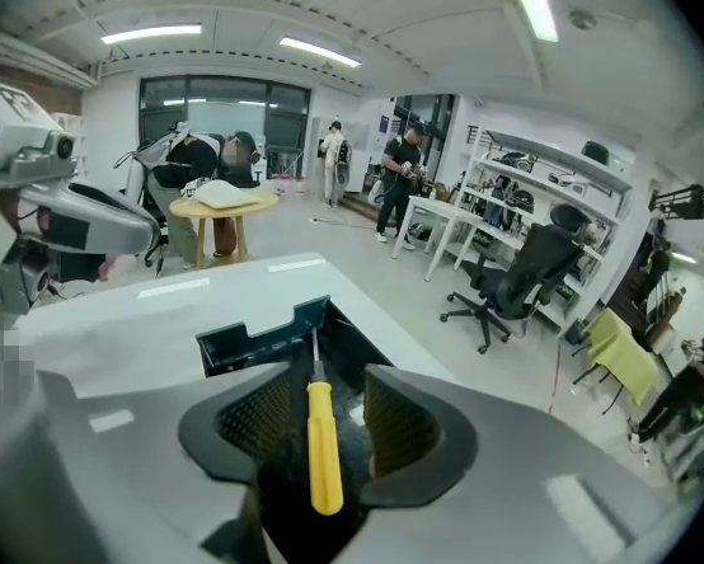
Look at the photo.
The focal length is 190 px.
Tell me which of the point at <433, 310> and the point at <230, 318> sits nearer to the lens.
point at <230, 318>
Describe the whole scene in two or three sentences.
A gripper is over a white table, with a yellow-handled tool and a dark open container between and beyond its jaws. Behind it is a bright workshop-like room with several people, a round wooden table, white desks and shelves. Long ceiling lights run overhead, and a yellow-green cloth covers something on the right.
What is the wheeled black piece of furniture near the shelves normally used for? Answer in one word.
Sitting
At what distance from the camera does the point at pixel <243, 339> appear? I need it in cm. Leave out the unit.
15.6
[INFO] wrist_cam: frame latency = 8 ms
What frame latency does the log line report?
The log line reports a frame latency of 8 ms.
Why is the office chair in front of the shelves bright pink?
The office chair isn't pink; it is black.
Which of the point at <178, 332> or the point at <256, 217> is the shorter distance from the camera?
point at <178, 332>
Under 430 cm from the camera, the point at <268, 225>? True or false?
true
